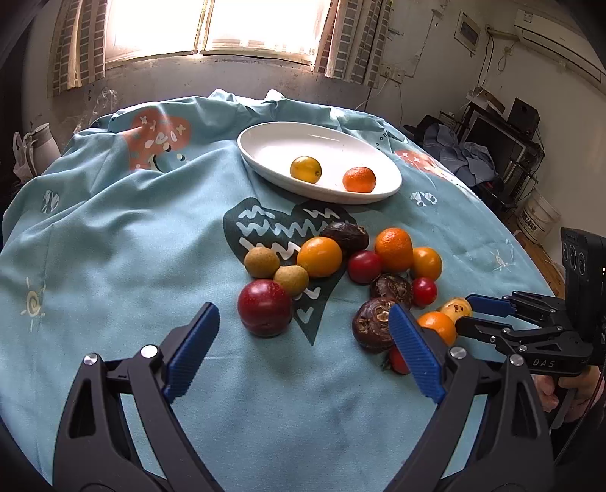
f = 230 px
(1) Report the depth value at the yellow citrus at 306,169.
Solution: Approx. 27.1 cm.
(2) Compare the depth of pixel 277,45 and the white plate at 273,146; which is closer to the camera?
Solution: The white plate at 273,146.
(3) Could you check which is nearer to the camera, the dark red plum at 265,312 or pixel 422,282?
Solution: The dark red plum at 265,312.
(4) Estimate the camera's range to the spotted yellow fruit at 457,309.
Solution: Approx. 17.2 cm.
(5) Could you estimate how far the light blue printed cloth at 114,246 is from the camera?
Solution: Approx. 16.4 cm.
(6) What distance separates the mandarin at 359,179 from the camera?
Solution: Approx. 28.3 cm.
(7) How far back from the lens is pixel 457,352?
Solution: Approx. 6.6 cm.
